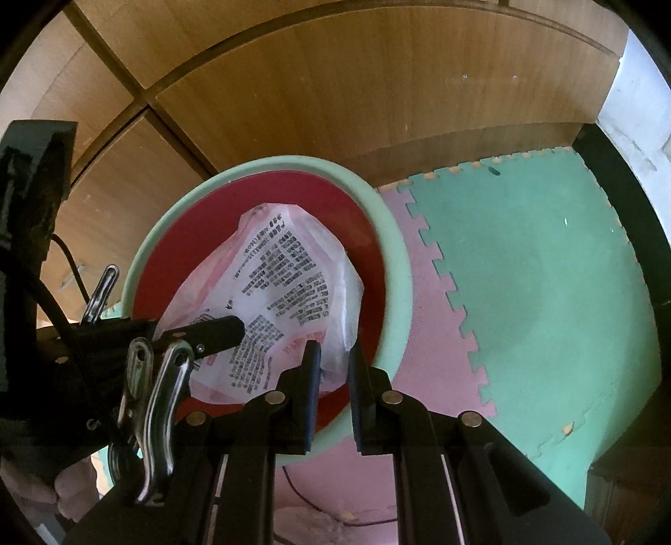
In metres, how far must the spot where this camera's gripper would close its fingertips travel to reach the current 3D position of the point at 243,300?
0.059

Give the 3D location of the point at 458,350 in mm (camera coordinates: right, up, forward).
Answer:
(182, -102, 341)

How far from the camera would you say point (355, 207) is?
0.164 metres

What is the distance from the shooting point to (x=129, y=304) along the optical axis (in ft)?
0.599

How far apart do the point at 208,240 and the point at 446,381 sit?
35.8 cm

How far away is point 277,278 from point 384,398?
85 millimetres

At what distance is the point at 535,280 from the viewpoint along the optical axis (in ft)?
1.112

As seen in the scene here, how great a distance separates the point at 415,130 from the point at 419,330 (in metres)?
0.289

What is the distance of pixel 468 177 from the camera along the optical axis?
423 mm

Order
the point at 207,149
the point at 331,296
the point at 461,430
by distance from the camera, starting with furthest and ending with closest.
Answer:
1. the point at 207,149
2. the point at 331,296
3. the point at 461,430

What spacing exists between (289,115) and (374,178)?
0.216 metres

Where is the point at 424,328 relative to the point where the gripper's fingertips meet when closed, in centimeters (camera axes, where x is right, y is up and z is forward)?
(13.3, -3.4, 23.4)

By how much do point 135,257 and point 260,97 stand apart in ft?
0.661

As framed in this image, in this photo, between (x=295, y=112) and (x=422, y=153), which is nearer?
(x=295, y=112)

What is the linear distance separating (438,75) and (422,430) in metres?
0.341

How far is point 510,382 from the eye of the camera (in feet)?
0.993

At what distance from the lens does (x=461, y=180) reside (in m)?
0.424

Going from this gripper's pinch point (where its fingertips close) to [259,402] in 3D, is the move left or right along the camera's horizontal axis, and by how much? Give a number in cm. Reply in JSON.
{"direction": "left", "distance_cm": 2.5}

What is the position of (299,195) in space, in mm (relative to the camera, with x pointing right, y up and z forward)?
(-29, 70, 204)

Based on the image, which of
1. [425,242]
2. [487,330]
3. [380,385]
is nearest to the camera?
[380,385]

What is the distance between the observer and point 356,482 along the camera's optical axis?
306 mm

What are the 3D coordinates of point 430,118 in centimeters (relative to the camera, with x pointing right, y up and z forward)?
(13.1, 22.2, 28.3)

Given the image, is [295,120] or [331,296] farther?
[295,120]

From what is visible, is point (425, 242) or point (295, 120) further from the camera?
point (425, 242)

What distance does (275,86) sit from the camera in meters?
0.201

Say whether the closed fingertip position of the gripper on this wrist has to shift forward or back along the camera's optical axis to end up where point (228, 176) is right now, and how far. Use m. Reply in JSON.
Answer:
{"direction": "forward", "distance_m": 0.080}

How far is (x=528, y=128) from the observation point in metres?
0.336
